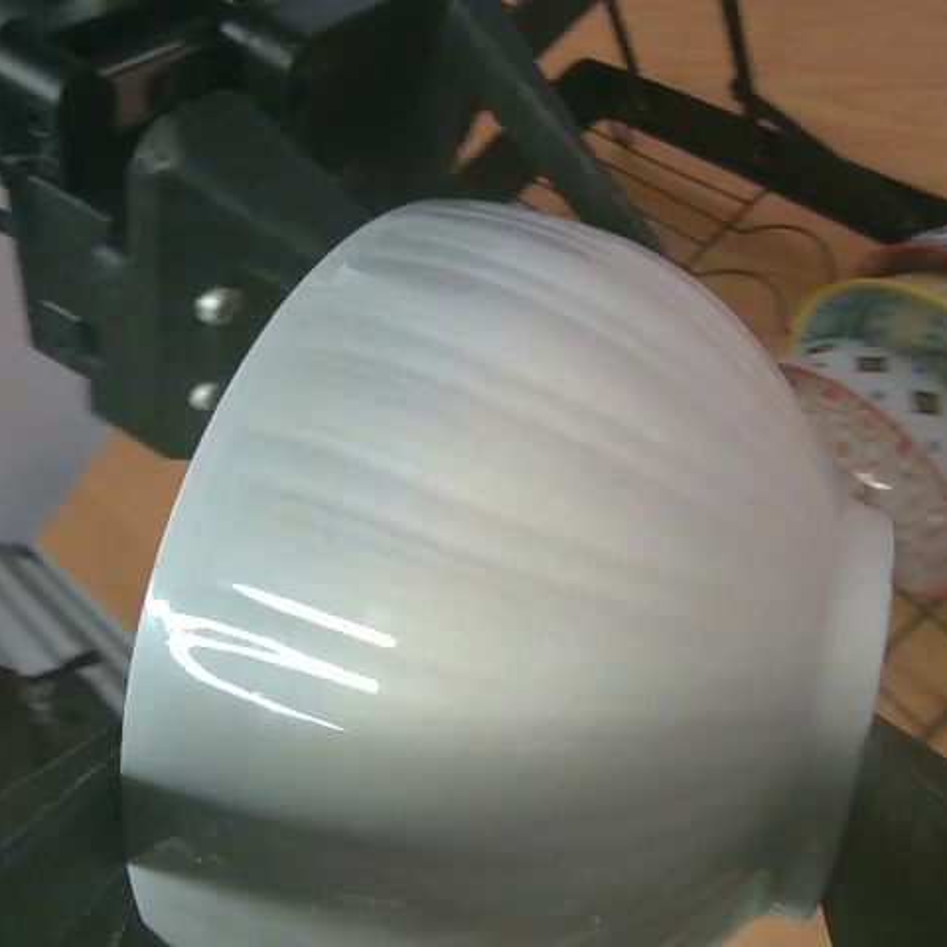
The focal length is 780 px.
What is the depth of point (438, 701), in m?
0.071
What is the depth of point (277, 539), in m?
0.074
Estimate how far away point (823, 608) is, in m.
0.086
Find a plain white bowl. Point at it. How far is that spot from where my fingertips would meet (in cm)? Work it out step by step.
Where the fingertips would meet: at (500, 742), depth ≈ 9.5 cm
Plain white bowl: at (508, 661), depth ≈ 7.2 cm
Ahead = object depth - fingertip depth = 7.2 - 9.5 = -2.3 cm
Right of the fingertips ≈ 0.1 cm
Down from the fingertips ≈ -1.6 cm
Straight-line distance = √(ahead² + right² + down²) = √((-2.3)² + 0.1² + (-1.6)²) = 2.8 cm
